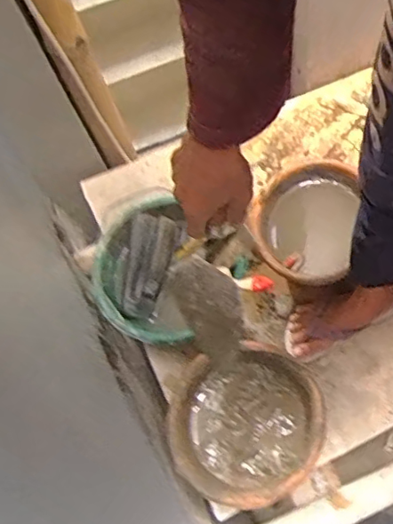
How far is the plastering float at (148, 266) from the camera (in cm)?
103.0
